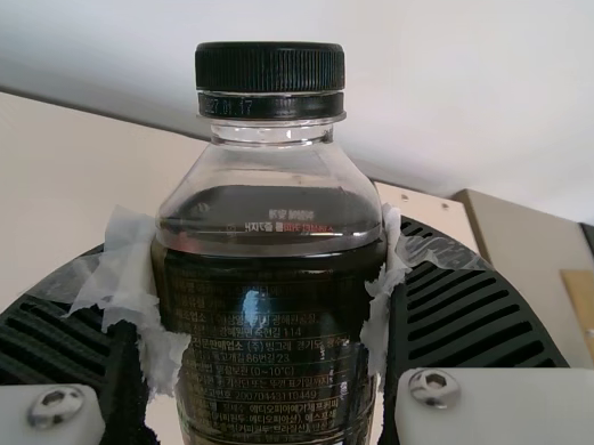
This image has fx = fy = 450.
Does the camera see the spot at pixel (302, 261) at a greater distance than the spot at pixel (58, 136)? Write 1 for yes and 0 for no.
Answer: 0
What's the z-distance of the spot at pixel (217, 292) from the camera, in inches?
Answer: Around 3.7 in
quick q: the spot at pixel (7, 213) farther from cam than the spot at pixel (255, 281)? Write 1 for yes and 0 for no.
Answer: 1
What is the true 3D distance from the spot at pixel (217, 292) to the spot at pixel (276, 372), in inches?
Answer: Around 0.9 in
Of the two, the spot at pixel (276, 372) and the spot at pixel (66, 196), which one is farther back?
Answer: The spot at pixel (66, 196)
Between the spot at pixel (302, 261) and the spot at pixel (66, 196), what's the distance, in inches?
Answer: Around 14.3 in
How far apart, point to point, are the spot at pixel (255, 281) and the spot at pixel (58, 136), in inches?
Answer: Around 15.2 in
